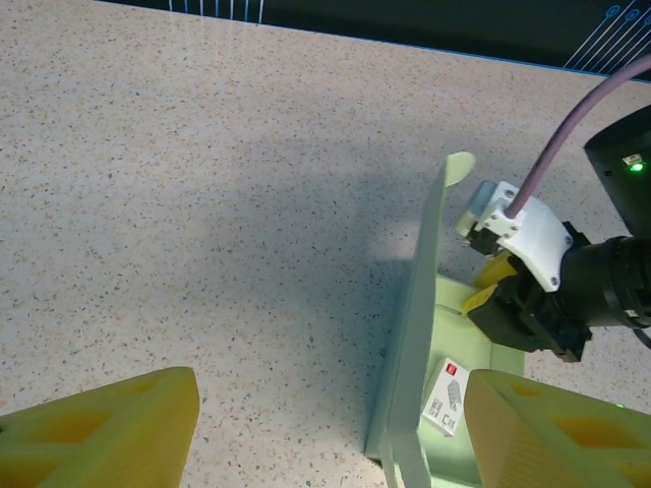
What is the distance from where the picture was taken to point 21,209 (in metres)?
0.326

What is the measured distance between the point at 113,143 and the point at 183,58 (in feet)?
0.463

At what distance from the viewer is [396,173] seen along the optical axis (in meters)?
0.442

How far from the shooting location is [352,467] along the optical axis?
297 mm

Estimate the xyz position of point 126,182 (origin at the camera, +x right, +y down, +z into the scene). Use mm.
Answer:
(-182, -56, 360)

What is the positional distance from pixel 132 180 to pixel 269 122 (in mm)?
154

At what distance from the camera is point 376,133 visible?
463 mm

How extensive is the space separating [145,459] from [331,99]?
0.456 m

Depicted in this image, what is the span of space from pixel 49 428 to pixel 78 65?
454 millimetres

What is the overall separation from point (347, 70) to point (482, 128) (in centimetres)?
19.1

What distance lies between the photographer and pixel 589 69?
2.185 ft

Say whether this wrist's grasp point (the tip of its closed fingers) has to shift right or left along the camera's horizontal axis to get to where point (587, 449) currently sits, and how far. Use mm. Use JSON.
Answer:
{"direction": "right", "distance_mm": 38}

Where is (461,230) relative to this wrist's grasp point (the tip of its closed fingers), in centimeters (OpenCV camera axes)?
(9.5, -4.4, 18.7)

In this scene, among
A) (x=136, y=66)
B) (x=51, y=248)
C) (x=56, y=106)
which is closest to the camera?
(x=51, y=248)

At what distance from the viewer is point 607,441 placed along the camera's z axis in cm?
6.7

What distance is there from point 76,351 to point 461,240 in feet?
1.189

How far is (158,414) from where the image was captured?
7.4cm

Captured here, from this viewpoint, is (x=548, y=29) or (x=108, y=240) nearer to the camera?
(x=108, y=240)

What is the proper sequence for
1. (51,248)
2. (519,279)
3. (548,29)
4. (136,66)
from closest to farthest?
1. (519,279)
2. (51,248)
3. (136,66)
4. (548,29)

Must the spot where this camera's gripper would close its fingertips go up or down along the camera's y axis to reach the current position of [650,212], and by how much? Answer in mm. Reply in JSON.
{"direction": "up", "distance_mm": 51}

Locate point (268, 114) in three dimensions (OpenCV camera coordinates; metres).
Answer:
(-0.064, -0.143, 0.438)

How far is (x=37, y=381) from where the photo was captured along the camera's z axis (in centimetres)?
27.4

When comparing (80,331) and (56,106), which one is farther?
(56,106)

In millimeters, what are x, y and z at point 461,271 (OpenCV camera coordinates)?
(138, 29, 402)

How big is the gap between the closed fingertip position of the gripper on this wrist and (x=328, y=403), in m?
0.239

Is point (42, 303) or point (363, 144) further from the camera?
point (363, 144)

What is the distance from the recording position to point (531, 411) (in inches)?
2.70
